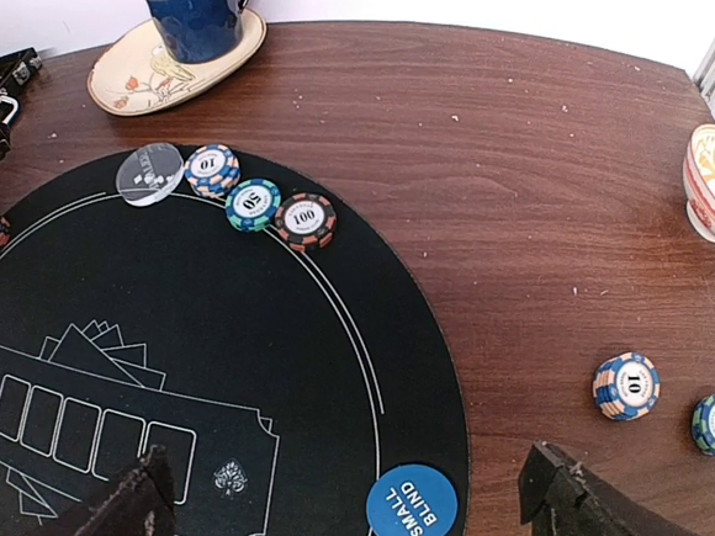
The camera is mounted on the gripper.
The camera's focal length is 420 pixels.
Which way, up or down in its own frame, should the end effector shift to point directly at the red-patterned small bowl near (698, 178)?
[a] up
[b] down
[a]
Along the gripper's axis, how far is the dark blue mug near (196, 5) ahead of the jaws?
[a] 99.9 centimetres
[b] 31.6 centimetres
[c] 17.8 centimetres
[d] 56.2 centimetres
[b]
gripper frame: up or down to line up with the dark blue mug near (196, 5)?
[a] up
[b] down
[a]
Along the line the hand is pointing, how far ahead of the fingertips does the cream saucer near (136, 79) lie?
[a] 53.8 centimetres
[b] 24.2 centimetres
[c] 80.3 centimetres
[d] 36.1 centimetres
[d]
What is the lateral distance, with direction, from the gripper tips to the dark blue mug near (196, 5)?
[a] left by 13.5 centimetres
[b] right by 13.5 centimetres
[a]
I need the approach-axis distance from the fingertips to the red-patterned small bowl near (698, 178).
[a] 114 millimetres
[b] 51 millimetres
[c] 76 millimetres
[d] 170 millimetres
[d]
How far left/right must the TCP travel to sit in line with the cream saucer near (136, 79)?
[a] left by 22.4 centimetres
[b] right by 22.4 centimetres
[a]
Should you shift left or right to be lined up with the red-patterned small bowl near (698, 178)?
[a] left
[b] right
[b]
